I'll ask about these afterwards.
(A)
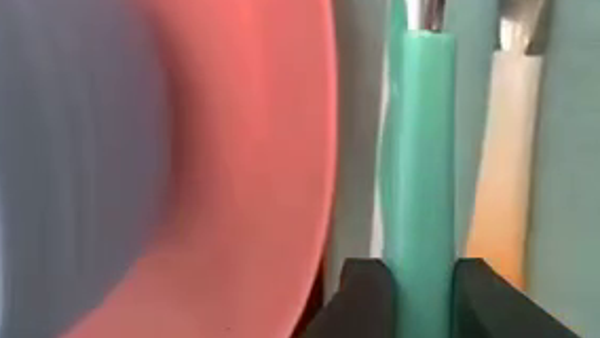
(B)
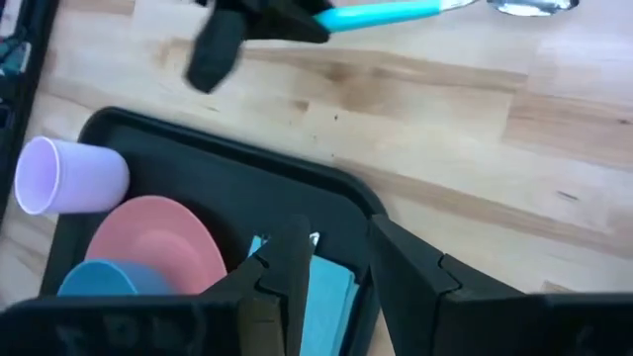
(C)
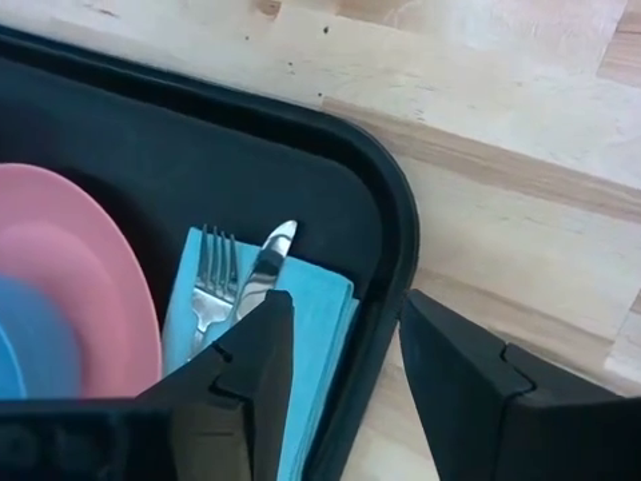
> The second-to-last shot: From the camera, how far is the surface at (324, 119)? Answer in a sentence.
That's 12.3 inches.
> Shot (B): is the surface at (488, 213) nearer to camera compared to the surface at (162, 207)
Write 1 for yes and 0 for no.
1
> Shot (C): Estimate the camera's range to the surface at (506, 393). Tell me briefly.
Depth: 2.4 inches.
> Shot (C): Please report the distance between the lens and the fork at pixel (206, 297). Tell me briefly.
About 10.7 inches.
